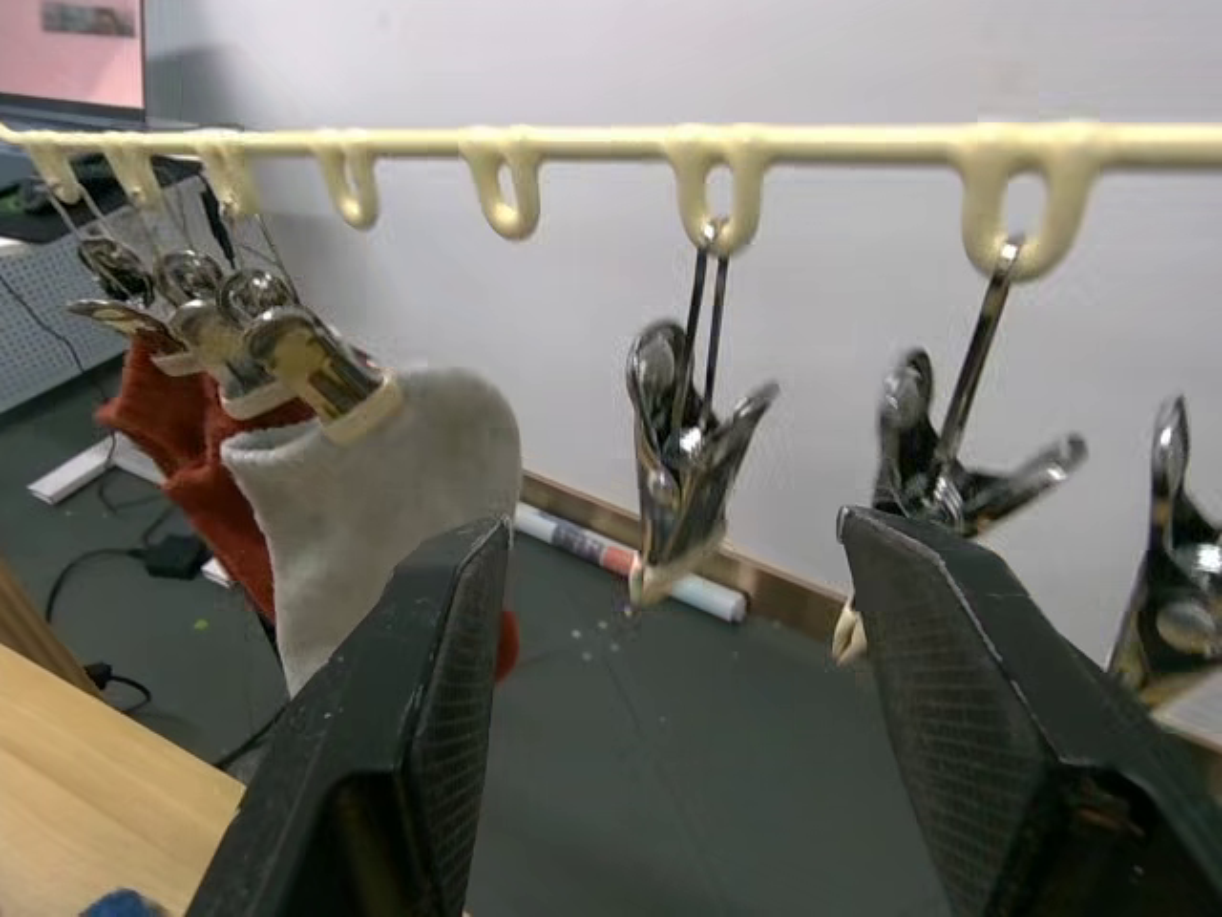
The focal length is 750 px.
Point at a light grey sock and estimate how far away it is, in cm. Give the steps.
Position in the image: (340, 511)
Edges: (271, 562), (521, 467)
Apparent size = √((521 - 271)² + (562 - 467)²) = 267 px
Real size ≈ 7.6 cm
Distance = focal length · real size / apparent size = 750 · 7.6 / 267 = 21.3 cm
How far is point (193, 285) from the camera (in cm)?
18.0
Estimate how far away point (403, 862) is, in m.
0.061
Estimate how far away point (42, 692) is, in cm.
33.3
